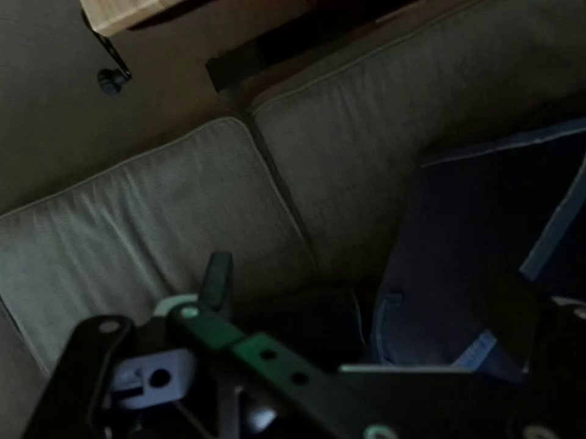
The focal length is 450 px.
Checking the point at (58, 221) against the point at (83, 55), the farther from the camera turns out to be the point at (83, 55).
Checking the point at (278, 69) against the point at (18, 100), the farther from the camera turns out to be the point at (18, 100).
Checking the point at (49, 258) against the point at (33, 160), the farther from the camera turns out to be the point at (33, 160).
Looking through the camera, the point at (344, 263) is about 0.814 m away.
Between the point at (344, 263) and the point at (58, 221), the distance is 0.532 m.
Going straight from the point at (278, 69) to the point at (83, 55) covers 0.577 m.
